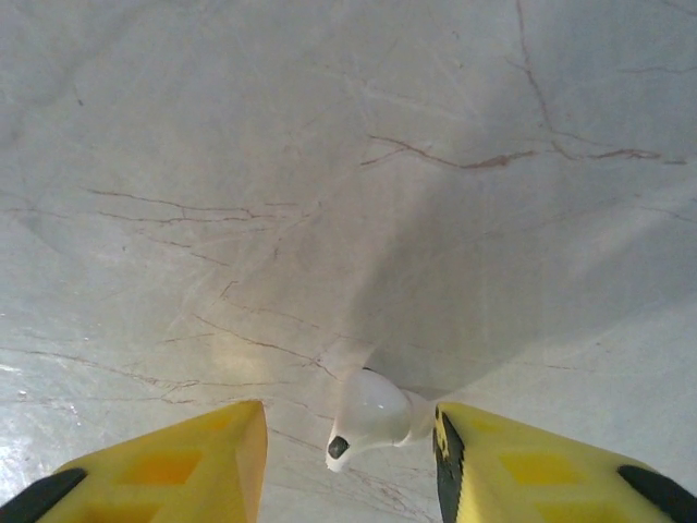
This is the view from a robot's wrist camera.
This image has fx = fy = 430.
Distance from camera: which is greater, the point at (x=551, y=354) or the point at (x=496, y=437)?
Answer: point at (x=551, y=354)
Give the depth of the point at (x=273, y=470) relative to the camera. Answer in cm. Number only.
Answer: 11.2
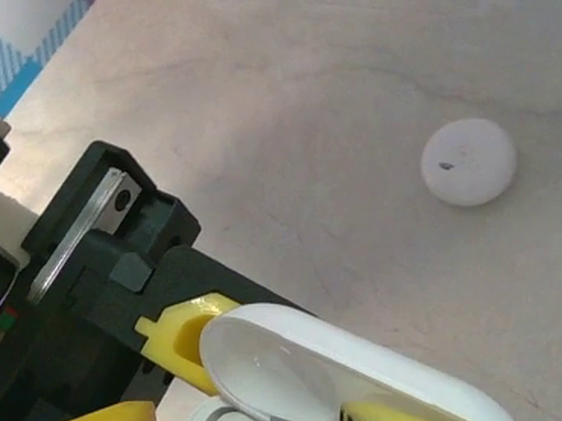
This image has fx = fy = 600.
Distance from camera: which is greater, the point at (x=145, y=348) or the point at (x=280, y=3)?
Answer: point at (x=280, y=3)
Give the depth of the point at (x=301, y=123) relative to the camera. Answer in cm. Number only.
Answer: 41.3
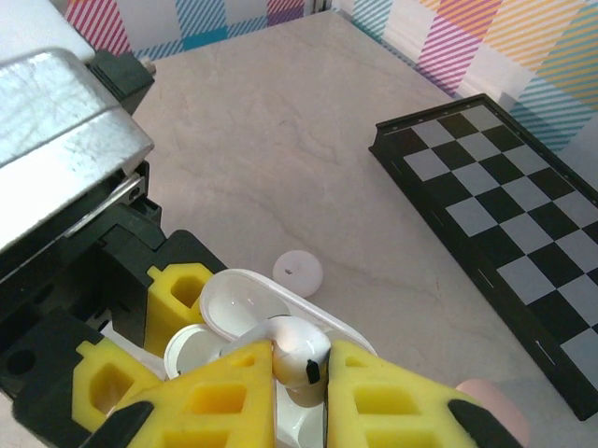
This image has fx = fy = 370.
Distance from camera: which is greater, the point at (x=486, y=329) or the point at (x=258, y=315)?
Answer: point at (x=486, y=329)
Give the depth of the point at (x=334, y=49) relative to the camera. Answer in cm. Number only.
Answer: 61.6
